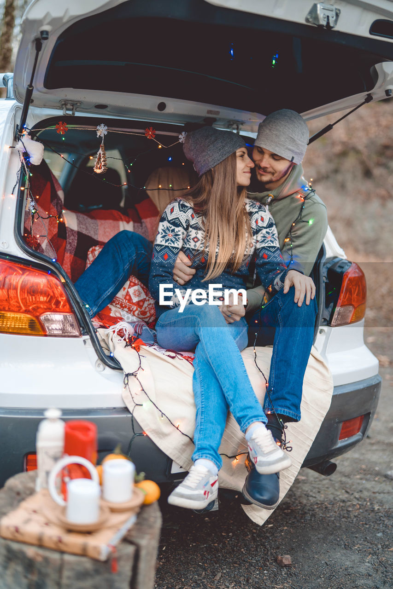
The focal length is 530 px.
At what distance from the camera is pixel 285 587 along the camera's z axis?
7.18 feet

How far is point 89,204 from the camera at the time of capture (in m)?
3.40

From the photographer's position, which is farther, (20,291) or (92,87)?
(92,87)

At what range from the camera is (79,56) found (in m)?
2.44

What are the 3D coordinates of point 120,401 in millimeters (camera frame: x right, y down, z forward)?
(-288, 403, 1985)

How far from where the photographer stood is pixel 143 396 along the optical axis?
79.0 inches

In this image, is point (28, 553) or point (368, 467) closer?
point (28, 553)

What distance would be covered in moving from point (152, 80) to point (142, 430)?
6.12 ft

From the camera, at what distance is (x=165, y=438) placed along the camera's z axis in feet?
6.59

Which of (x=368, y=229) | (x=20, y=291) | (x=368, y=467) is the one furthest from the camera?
(x=368, y=229)

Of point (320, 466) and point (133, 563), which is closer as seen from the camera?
point (133, 563)

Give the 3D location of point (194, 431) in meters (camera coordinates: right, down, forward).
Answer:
(-0.01, 0.54, 2.10)

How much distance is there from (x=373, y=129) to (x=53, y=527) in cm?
1294

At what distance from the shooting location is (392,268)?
912 cm

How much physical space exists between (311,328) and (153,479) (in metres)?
0.95

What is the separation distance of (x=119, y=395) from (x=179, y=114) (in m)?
1.81

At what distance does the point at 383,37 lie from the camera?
2.12 m

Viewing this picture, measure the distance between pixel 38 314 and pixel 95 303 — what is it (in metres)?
0.76

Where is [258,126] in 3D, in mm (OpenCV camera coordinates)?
(374, -1012, 3168)

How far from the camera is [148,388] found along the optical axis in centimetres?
203

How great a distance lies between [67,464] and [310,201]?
2027mm

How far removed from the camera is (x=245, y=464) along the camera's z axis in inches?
86.3

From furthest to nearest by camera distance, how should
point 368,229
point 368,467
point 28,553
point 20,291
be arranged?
point 368,229, point 368,467, point 20,291, point 28,553
